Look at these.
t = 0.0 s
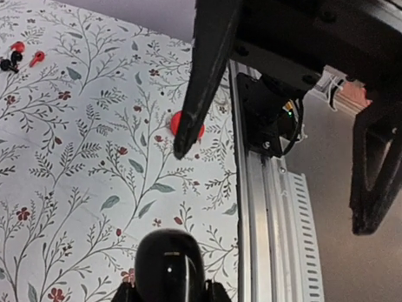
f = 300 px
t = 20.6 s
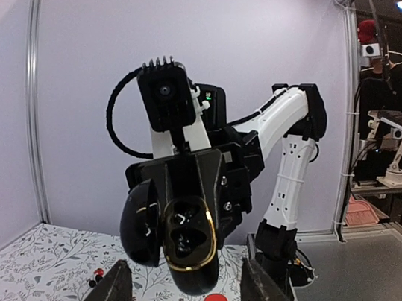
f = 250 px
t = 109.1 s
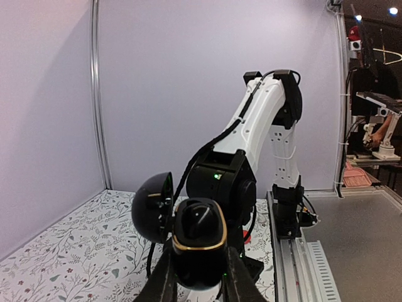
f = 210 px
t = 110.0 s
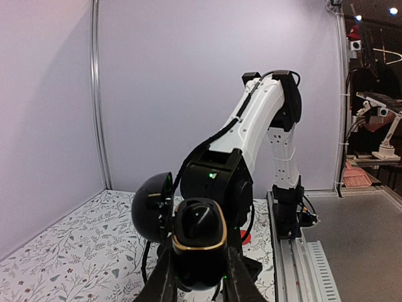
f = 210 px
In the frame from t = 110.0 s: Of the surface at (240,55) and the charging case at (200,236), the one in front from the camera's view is the charging case at (200,236).
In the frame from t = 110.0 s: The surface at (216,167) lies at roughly 10 inches from the camera.
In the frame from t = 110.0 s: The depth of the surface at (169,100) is 32 inches.
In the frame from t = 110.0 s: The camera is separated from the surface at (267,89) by 13 inches.
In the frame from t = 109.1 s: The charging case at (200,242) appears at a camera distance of 3 inches.
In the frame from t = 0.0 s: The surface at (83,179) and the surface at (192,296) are 10 inches apart.
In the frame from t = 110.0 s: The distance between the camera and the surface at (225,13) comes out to 27 inches.
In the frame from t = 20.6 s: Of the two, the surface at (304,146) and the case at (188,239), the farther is the surface at (304,146).
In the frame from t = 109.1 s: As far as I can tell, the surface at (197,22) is 29 inches from the camera.
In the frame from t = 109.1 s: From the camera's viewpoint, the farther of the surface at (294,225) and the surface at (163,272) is the surface at (294,225).
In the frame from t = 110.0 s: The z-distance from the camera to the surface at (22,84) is 20 inches.
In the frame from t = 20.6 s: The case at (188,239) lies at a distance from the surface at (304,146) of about 17 inches.
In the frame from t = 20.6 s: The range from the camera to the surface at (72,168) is 30 inches.
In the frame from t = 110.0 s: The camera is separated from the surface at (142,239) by 22 inches.
